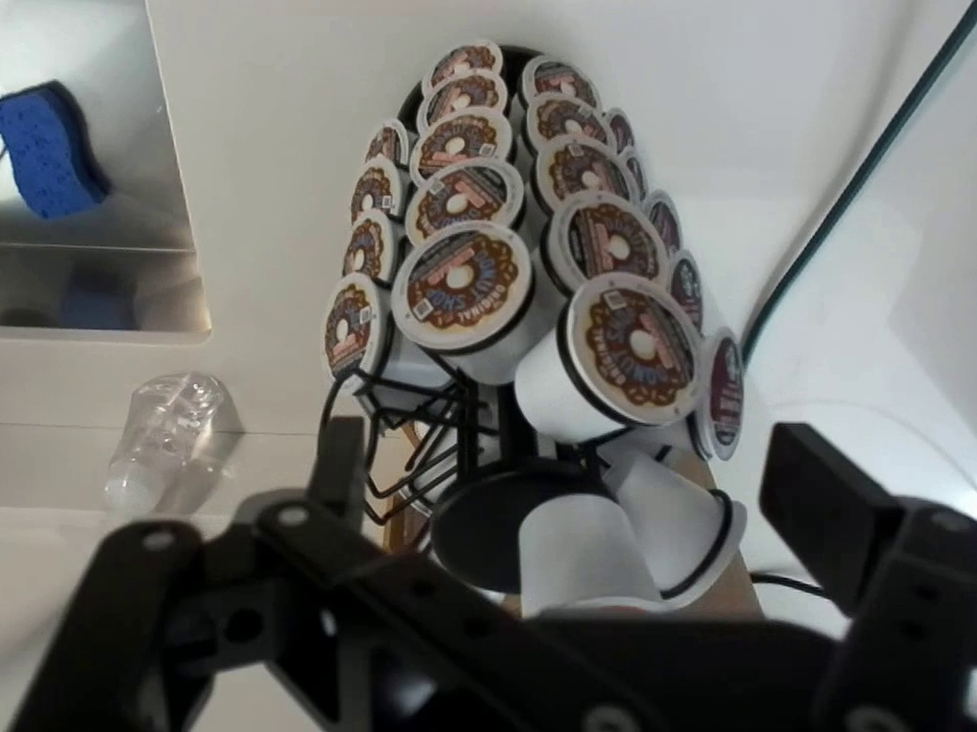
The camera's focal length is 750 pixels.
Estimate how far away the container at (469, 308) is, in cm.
25.7
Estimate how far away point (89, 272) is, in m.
0.792
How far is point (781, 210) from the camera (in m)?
0.539
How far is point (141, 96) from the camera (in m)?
0.692
